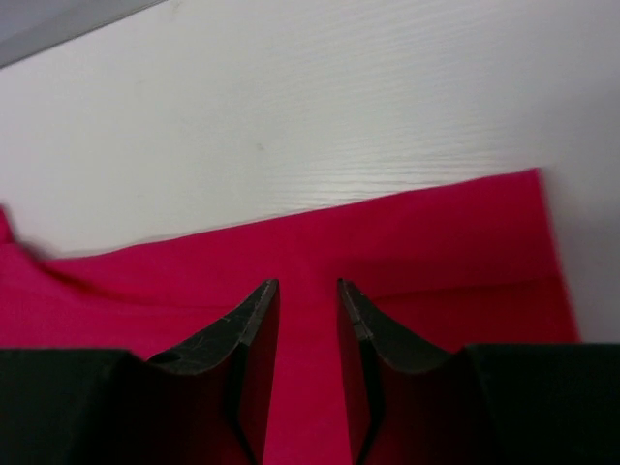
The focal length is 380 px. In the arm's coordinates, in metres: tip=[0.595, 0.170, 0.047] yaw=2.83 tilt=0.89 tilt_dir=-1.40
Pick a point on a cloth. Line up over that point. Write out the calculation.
Cloth: at (457, 261)
Where the gripper would land: (341, 270)
Gap right in the picture ≈ 0.050 m
Gap up in the picture ≈ 0.008 m
Picture right, in the arm's axes = (cos(yaw), sin(yaw)) = (cos(2.83), sin(2.83)) = (-0.952, 0.307)
Picture up, in the arm's axes = (-sin(yaw), cos(yaw)) = (-0.307, -0.952)
Move = gap right × picture right + gap up × picture up = 0.050 × (-0.952, 0.307) + 0.008 × (-0.307, -0.952) = (-0.050, 0.008) m
Target = tip + move = (0.595, 0.170) + (-0.050, 0.008) = (0.545, 0.178) m
Length of the move = √((-0.050)² + 0.008²) = 0.051 m
Lined up before moving (within 0.02 m)? 0.051 ≥ 0.02, so no
